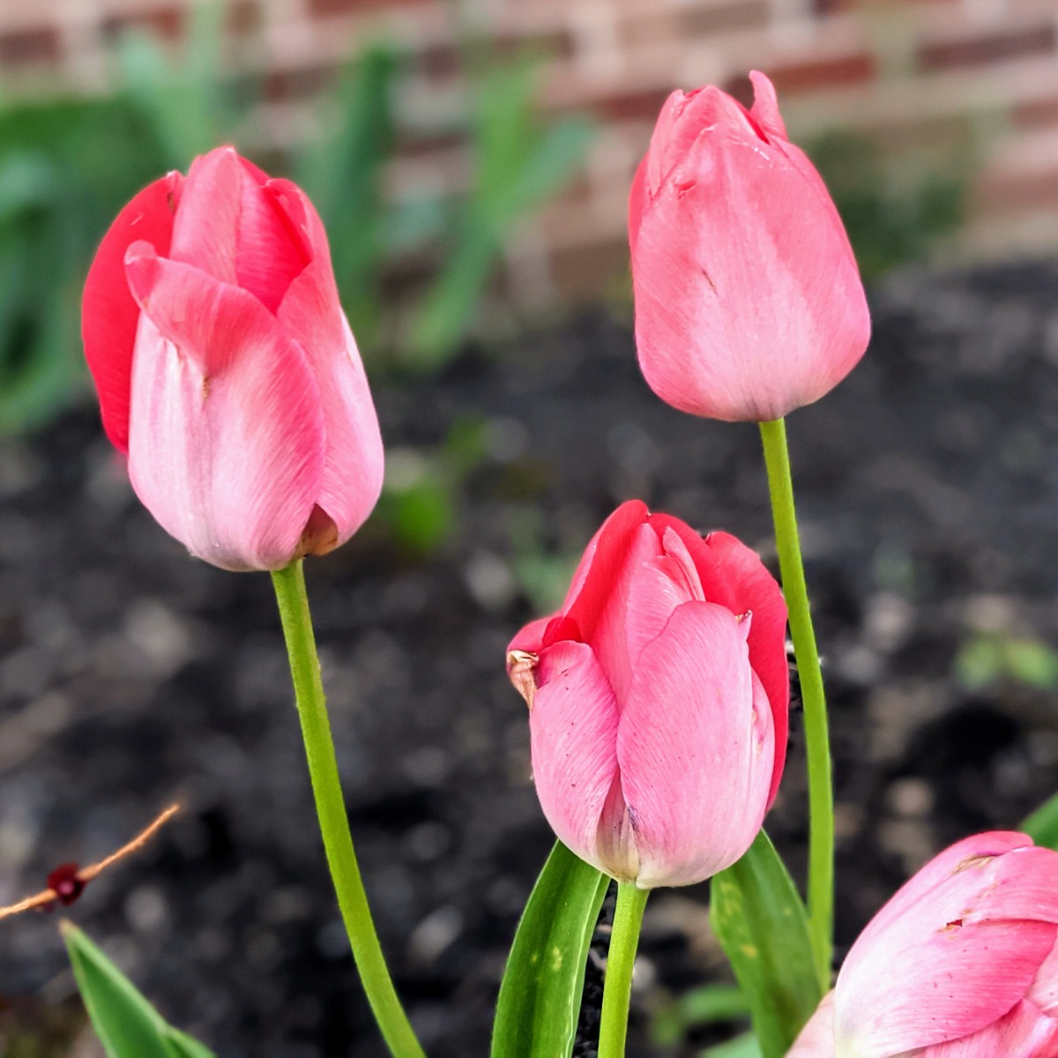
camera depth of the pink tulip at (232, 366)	31.4 centimeters
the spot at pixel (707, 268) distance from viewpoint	31.9 centimeters
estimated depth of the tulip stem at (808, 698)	34.7 centimeters
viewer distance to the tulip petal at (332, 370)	32.2 centimeters
